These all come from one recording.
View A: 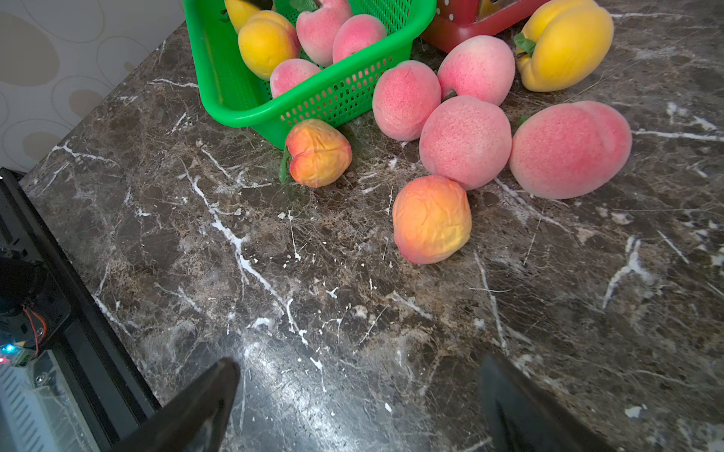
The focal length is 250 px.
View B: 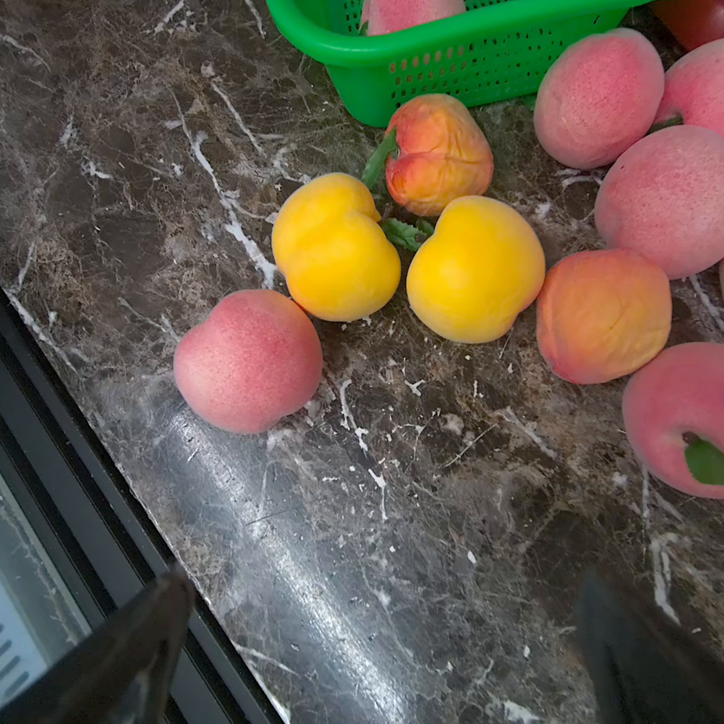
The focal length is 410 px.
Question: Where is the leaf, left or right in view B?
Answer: Right

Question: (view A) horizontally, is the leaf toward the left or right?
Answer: Right

